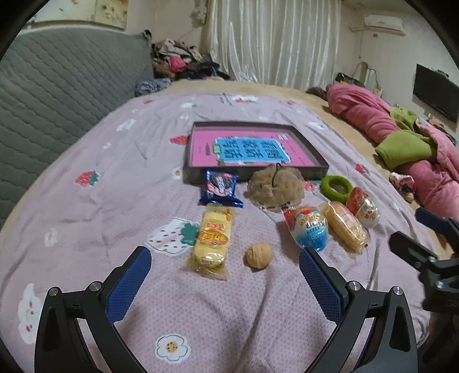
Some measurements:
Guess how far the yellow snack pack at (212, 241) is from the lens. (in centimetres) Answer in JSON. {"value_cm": 20.5}
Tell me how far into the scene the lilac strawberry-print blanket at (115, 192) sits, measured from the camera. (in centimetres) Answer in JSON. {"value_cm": 27.8}
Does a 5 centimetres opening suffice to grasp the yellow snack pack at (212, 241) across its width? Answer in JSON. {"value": true}
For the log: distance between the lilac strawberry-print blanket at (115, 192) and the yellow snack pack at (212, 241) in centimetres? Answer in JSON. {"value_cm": 20.9}
